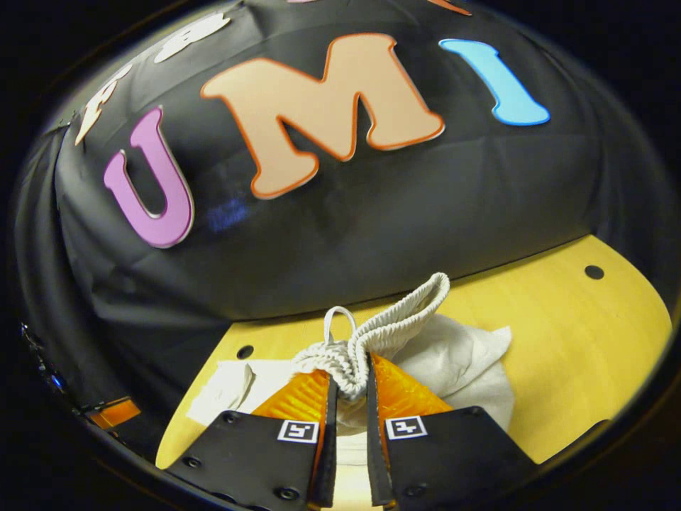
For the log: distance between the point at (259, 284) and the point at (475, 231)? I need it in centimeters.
42.8

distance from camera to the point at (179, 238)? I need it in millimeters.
346

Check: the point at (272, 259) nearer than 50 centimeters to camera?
yep

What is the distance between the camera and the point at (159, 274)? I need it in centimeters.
40.5

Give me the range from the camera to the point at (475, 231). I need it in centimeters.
35.5

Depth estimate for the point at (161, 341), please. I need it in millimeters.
473

